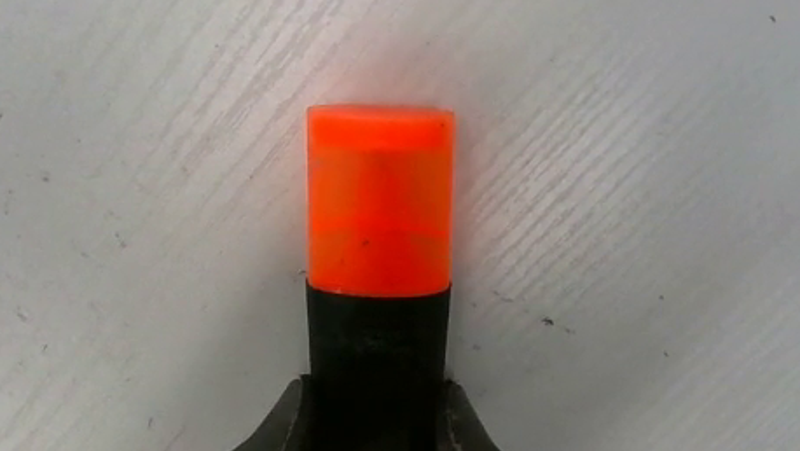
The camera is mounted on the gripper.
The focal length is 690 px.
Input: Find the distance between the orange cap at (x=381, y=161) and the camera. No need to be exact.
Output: 5 inches
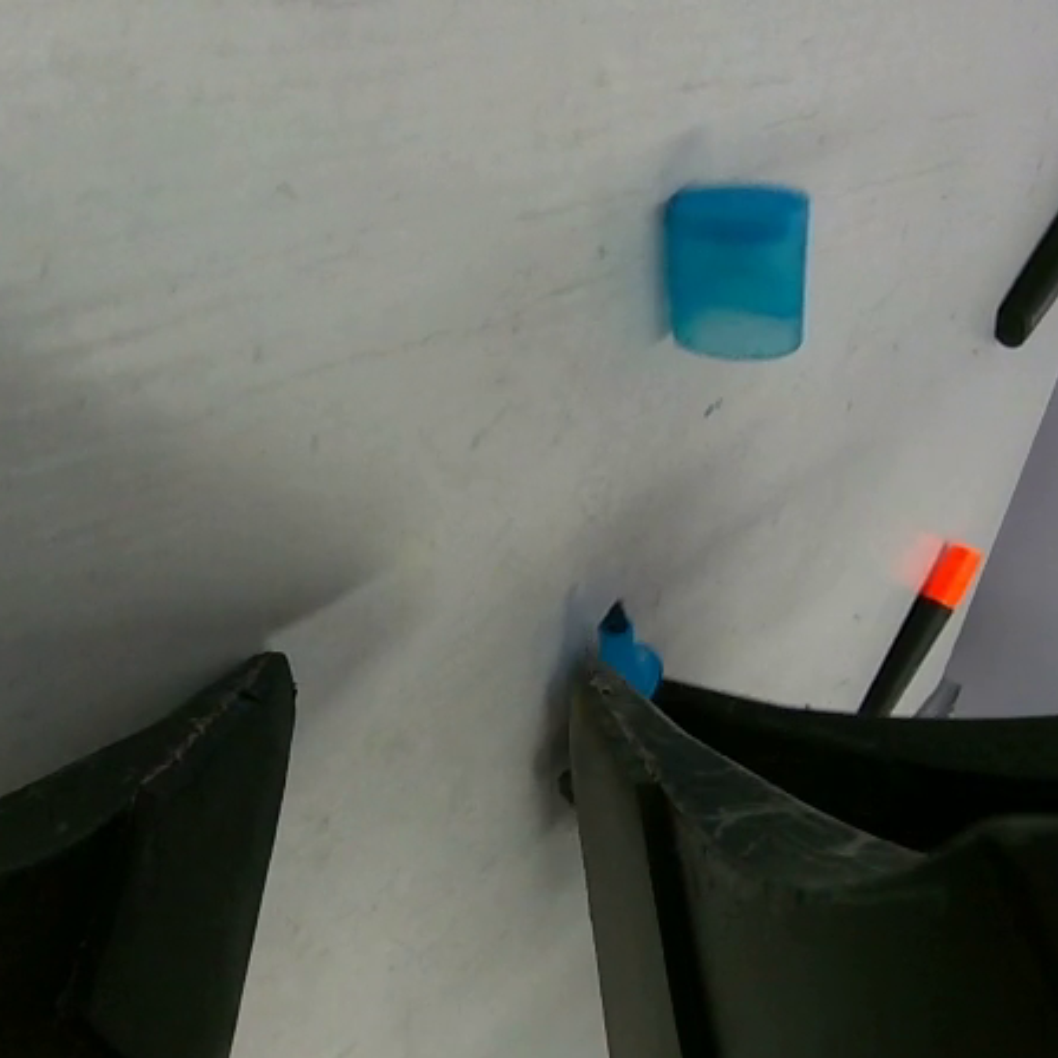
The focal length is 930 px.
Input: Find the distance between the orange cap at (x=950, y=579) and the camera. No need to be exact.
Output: 19 inches
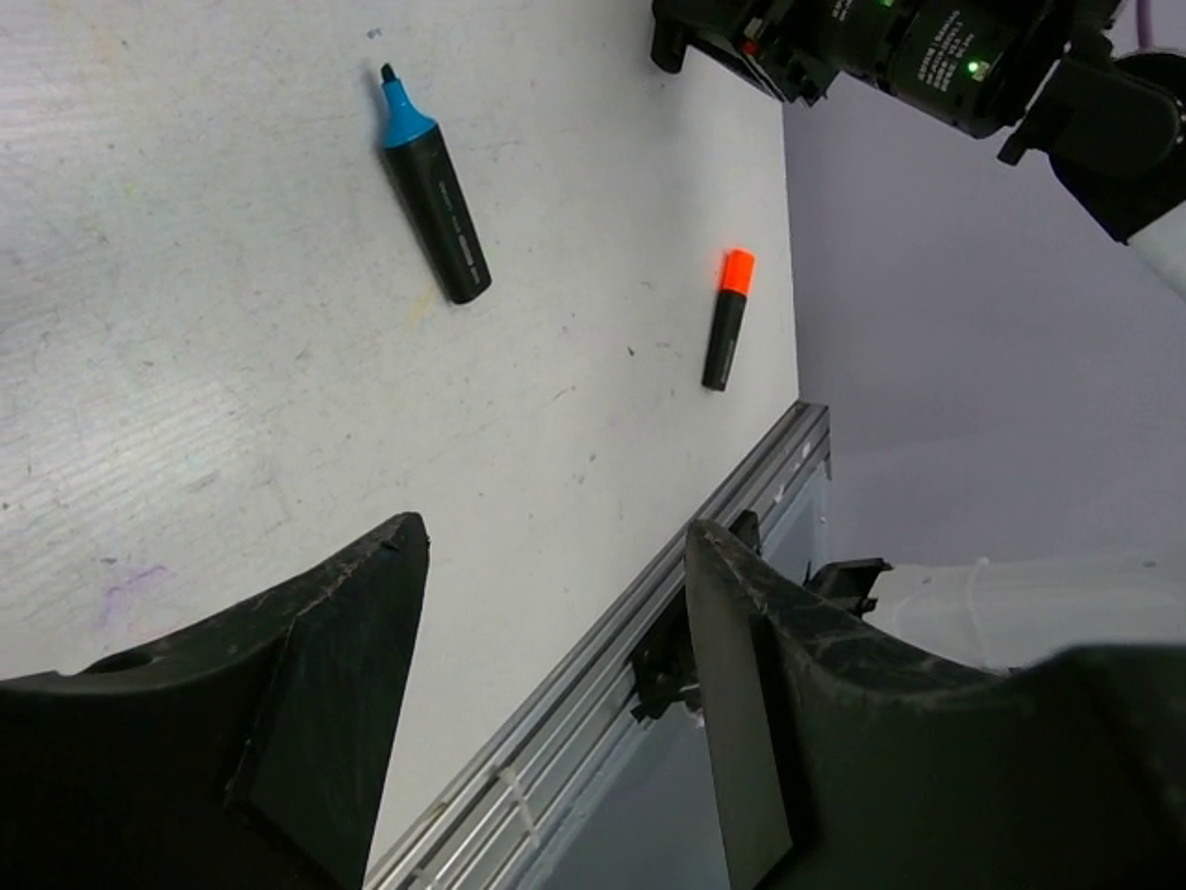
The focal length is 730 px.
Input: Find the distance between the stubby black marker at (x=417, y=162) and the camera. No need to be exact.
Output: 11 inches
